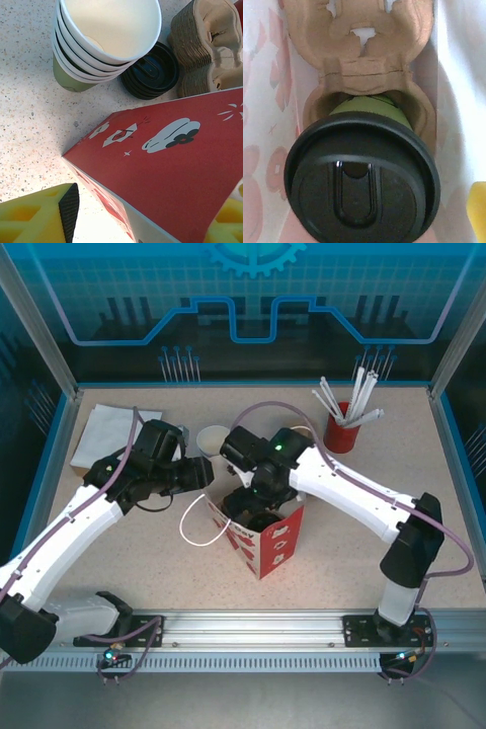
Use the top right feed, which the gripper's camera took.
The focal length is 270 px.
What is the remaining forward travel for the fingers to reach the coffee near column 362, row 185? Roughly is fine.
0.03 m
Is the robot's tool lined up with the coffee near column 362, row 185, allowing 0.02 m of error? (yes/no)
no
